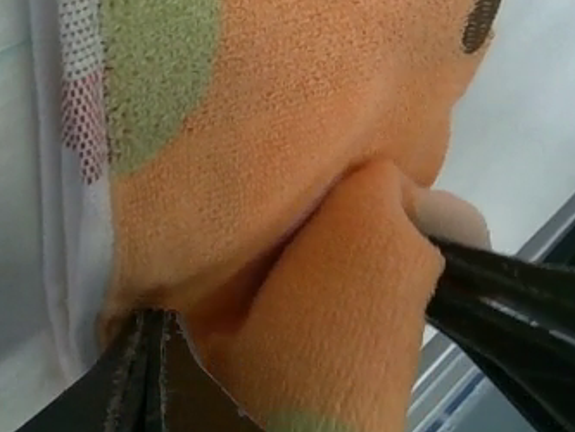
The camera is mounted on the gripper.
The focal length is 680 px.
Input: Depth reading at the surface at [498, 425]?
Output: 49.0 cm
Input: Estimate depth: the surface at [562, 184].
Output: 37.6 cm
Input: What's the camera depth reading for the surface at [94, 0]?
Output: 10.3 cm
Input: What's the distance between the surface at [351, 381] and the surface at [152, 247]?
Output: 4.6 cm
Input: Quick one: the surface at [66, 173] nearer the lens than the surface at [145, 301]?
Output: yes
